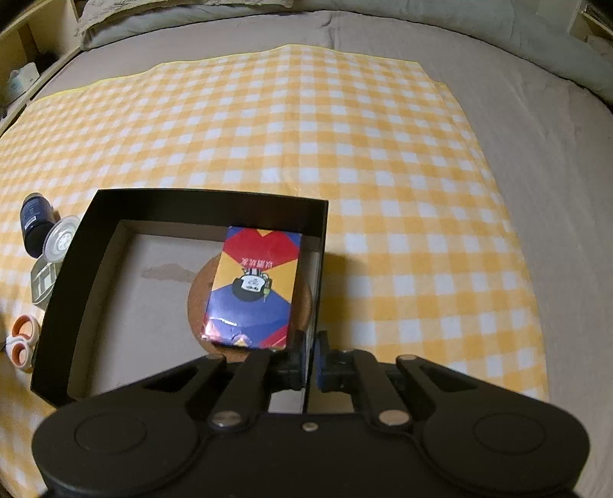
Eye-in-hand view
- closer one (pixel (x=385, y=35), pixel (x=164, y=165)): pixel (x=164, y=165)
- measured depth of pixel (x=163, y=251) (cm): 24
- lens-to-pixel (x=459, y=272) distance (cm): 24
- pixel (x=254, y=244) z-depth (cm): 21
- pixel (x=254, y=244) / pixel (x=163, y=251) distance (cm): 10
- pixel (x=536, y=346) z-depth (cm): 21
